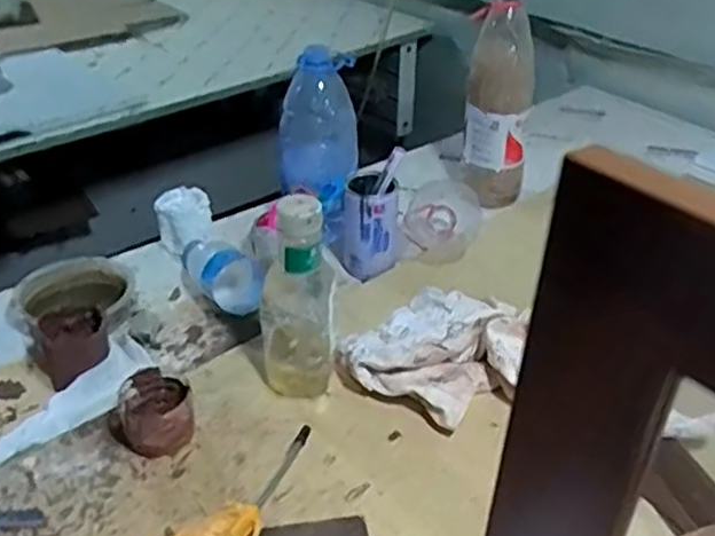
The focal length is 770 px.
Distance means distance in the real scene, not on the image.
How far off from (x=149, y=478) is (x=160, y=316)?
0.817 feet

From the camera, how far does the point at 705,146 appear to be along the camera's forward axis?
1251 millimetres

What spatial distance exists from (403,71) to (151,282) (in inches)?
40.39

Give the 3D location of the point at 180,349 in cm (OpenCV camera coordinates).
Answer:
(-19.4, 9.0, 84.9)

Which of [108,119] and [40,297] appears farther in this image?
[108,119]

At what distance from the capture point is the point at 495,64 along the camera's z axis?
1.00 meters

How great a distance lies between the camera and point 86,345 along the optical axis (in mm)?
756

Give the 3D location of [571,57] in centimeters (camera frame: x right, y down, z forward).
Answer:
(42.4, -41.7, 152.3)

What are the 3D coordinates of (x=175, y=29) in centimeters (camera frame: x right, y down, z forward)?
(-40.0, -52.7, 169.9)

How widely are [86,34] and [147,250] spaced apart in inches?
32.22

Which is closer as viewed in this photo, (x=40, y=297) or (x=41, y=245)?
(x=40, y=297)

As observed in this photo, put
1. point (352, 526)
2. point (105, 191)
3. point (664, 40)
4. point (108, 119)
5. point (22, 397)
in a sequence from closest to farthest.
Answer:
point (352, 526) < point (22, 397) < point (108, 119) < point (664, 40) < point (105, 191)

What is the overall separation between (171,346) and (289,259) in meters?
0.24

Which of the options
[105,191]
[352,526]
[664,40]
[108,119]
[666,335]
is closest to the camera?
[666,335]

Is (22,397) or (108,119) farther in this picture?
(108,119)

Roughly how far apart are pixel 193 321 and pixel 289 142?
0.25 meters

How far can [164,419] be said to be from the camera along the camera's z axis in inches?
26.43

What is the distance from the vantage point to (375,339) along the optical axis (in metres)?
0.77

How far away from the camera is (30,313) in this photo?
34.68 inches

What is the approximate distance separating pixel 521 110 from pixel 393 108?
79.8cm

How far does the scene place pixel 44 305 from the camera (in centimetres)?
88.7

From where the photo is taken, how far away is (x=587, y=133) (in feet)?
4.13

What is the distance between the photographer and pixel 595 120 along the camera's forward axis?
134.7cm
